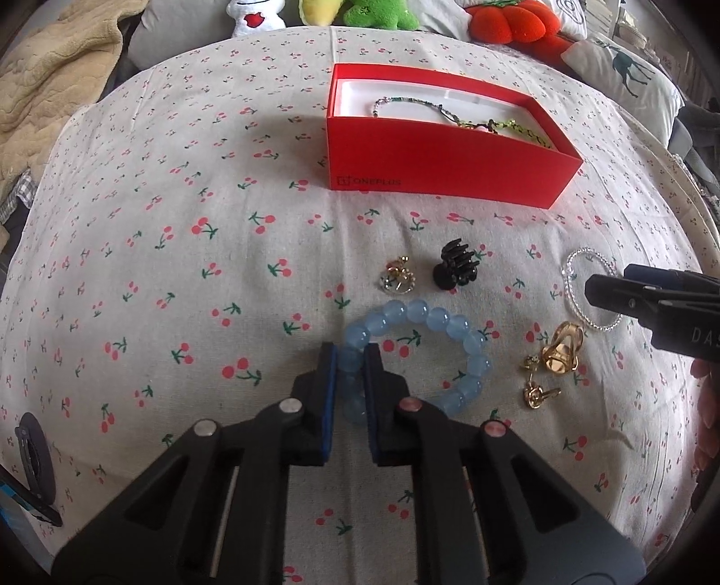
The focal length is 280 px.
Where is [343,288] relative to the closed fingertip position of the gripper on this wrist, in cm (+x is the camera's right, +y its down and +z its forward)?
(-0.2, -3.2, 0.4)

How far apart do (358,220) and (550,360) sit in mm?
134

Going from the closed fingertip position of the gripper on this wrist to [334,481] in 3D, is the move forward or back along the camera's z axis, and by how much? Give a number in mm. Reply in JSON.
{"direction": "back", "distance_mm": 40}

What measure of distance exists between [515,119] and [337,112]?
0.149 metres

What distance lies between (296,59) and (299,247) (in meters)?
0.304

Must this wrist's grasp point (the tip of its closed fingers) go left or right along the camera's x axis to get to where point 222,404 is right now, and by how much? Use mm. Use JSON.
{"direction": "left", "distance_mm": 55}

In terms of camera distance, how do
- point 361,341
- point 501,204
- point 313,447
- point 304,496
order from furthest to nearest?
point 501,204 → point 361,341 → point 304,496 → point 313,447

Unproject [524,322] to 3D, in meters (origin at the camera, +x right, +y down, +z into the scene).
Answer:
(0.095, 0.021, 0.127)

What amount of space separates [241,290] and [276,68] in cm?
30.8

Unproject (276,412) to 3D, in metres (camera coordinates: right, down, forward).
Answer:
(-0.020, 0.037, 0.071)

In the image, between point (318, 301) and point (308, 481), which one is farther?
point (318, 301)

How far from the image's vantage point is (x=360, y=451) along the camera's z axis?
3.84 inches

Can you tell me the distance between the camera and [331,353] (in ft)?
0.354

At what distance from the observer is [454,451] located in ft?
0.181

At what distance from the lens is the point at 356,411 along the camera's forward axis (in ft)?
0.341

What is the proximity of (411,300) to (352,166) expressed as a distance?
0.284 feet

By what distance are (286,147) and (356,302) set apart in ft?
0.443

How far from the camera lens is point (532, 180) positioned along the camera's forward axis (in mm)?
152

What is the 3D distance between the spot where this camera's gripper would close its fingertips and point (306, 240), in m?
0.064

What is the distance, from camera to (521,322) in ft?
0.416

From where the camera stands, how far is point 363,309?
13.0 cm

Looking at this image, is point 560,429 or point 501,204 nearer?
point 560,429

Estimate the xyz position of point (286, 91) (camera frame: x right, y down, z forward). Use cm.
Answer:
(-6.4, -20.1, 23.5)

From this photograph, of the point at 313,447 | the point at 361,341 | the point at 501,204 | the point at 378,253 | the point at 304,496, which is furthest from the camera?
the point at 501,204

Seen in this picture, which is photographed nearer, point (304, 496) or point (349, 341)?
point (304, 496)

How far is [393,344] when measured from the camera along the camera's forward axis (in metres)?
0.124

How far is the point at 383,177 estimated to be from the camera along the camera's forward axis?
0.163 meters
